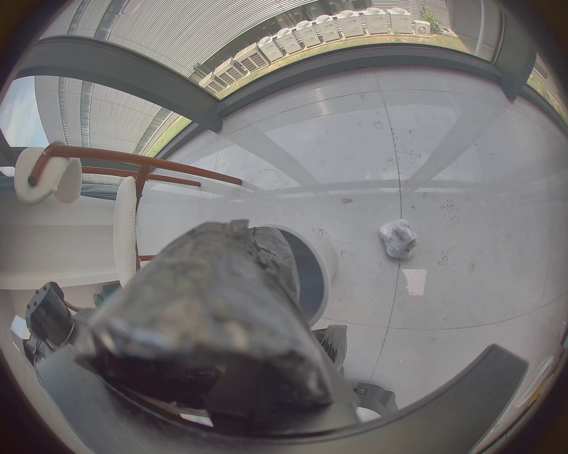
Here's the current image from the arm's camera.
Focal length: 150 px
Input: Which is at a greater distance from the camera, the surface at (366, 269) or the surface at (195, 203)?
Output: The surface at (195, 203) is further away.
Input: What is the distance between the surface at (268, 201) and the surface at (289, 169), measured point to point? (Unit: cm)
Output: Somewhere around 14.2 cm.
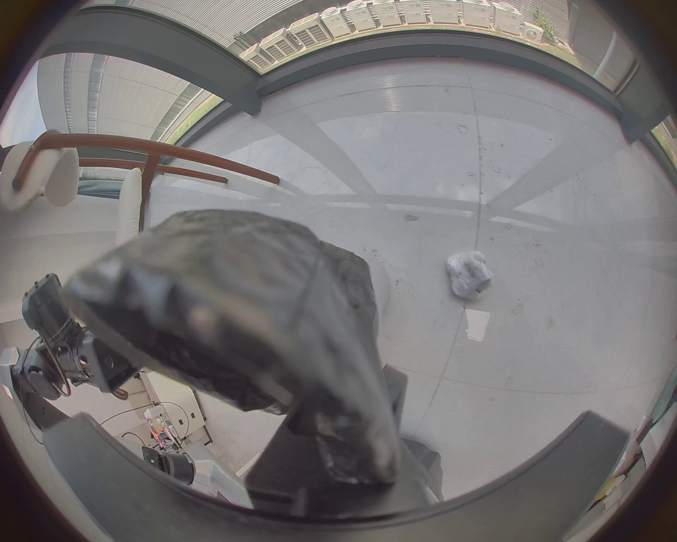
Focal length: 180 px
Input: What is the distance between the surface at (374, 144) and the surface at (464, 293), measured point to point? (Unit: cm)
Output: Somewhere around 43.2 cm.
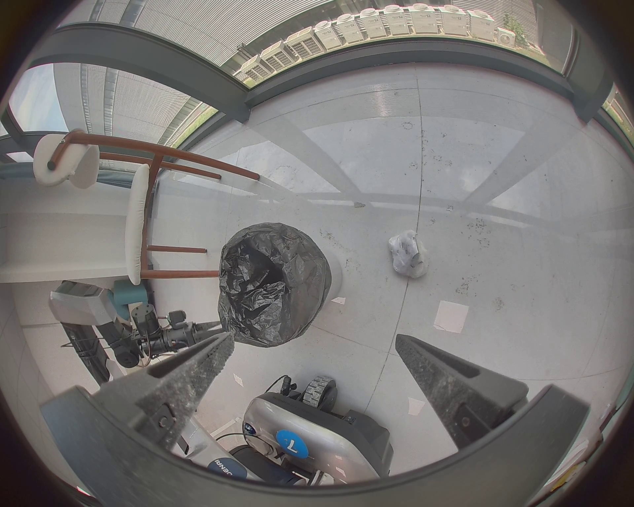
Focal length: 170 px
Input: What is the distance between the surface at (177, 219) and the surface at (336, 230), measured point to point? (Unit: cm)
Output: Somewhere around 147.7 cm.
